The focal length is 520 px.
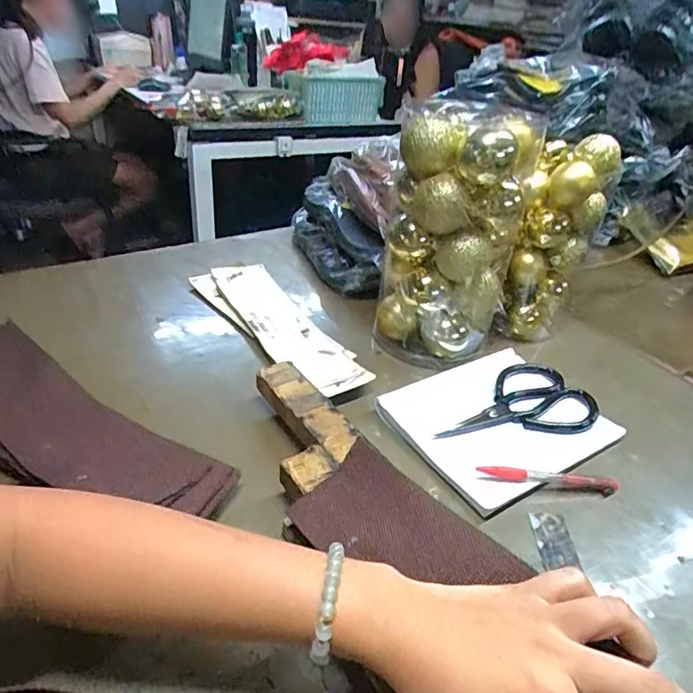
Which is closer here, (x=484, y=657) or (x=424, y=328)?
(x=484, y=657)

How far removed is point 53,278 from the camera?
70.5cm

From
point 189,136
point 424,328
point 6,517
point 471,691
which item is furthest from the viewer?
point 189,136

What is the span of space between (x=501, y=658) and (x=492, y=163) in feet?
1.29

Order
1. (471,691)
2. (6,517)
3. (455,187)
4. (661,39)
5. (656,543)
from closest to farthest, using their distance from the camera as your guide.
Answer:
(471,691) → (6,517) → (656,543) → (455,187) → (661,39)

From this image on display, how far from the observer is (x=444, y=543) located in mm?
321

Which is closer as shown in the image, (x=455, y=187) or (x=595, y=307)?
(x=455, y=187)

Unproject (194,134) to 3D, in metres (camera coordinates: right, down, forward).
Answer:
(-0.417, -0.580, 1.411)

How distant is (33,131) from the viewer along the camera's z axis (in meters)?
2.21

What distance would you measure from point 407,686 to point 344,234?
57.0 cm

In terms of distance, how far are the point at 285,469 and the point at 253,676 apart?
5.41 inches

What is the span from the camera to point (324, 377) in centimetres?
53.8

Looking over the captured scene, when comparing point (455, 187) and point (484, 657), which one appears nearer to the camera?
point (484, 657)

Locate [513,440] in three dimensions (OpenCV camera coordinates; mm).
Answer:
(158, 90, 492)

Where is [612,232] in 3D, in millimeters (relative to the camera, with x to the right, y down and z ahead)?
(498, -213, 979)

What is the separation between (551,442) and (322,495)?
25.0 centimetres

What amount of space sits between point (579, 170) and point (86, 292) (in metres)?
0.62

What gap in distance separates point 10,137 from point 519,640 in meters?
2.65

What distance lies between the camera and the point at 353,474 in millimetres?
375

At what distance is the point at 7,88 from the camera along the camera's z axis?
203.9 cm

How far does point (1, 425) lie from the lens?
1.418ft

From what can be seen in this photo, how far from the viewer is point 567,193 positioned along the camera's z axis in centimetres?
56.7

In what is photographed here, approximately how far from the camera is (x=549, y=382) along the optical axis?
1.850ft
